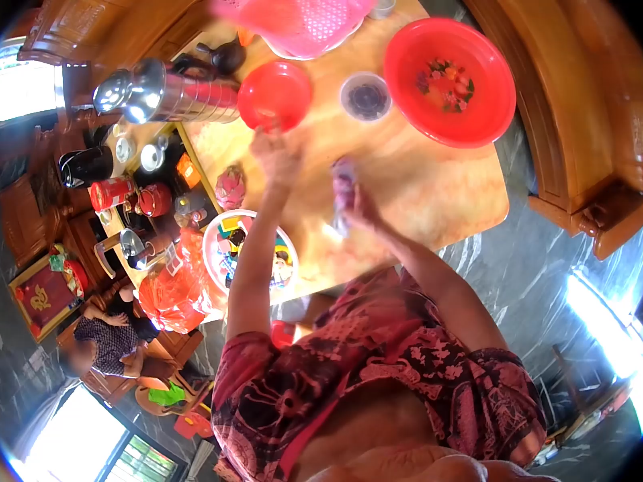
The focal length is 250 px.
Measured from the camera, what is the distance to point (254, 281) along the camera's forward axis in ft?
1.289

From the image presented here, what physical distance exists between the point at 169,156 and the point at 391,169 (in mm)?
683

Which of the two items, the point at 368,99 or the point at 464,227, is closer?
the point at 368,99

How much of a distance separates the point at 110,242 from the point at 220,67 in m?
0.761

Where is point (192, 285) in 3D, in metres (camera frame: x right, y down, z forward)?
(-0.447, 0.153, 0.763)

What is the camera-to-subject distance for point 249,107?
0.534 metres

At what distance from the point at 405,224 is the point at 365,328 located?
14.10 inches

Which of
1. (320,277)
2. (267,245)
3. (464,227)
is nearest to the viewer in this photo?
(267,245)

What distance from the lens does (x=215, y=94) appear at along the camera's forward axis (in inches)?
17.07

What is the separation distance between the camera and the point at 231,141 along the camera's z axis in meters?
0.607

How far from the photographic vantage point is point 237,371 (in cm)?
25.3

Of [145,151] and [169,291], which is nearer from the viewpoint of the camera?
[145,151]

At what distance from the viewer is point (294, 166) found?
45.1 cm

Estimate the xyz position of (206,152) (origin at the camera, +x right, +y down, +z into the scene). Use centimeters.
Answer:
(-33.6, -25.8, 63.5)

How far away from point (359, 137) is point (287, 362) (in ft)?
1.649

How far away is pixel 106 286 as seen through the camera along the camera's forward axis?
130.0 centimetres

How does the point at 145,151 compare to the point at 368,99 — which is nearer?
the point at 368,99

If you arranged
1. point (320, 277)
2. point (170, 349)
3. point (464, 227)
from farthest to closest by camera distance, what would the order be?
point (170, 349) > point (320, 277) > point (464, 227)

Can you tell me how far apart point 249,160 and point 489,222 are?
694 millimetres

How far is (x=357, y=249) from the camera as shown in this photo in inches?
26.59

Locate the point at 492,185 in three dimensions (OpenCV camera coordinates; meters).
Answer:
(0.458, -0.149, 0.534)

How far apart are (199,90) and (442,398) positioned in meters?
0.611

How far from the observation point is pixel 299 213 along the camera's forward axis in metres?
0.669
